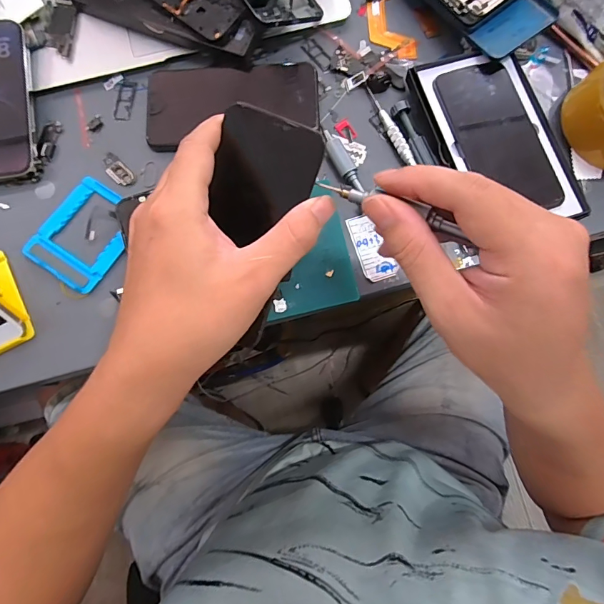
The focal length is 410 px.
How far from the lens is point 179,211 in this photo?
0.712 feet

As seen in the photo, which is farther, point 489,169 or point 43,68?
point 43,68

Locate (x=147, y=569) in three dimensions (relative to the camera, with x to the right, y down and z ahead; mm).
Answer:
(-181, 312, 544)

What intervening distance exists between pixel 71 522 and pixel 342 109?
36.5cm

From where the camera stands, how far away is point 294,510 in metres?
0.377

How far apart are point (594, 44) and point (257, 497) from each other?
55.8cm

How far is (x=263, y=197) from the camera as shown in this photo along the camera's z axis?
280 millimetres

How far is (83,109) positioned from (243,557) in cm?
39.9

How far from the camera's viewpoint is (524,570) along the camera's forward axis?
10.20 inches

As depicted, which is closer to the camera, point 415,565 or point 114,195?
point 415,565

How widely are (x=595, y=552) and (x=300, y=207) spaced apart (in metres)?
0.285

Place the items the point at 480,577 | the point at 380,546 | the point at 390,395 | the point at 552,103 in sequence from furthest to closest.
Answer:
the point at 390,395 → the point at 552,103 → the point at 380,546 → the point at 480,577

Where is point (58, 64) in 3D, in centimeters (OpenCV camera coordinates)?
(-22.4, -22.2, 36.9)

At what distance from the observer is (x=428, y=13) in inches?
14.34

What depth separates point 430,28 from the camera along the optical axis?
0.371m

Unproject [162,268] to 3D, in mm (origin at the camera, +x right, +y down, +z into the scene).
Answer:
(-71, -19, 215)

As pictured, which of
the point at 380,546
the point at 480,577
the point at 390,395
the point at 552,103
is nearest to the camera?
the point at 480,577

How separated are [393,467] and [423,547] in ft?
0.441

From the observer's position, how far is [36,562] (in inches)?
10.54

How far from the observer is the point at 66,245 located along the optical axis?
35.4 centimetres

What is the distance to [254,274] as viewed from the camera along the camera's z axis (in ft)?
0.718

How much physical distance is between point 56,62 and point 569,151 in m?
0.480
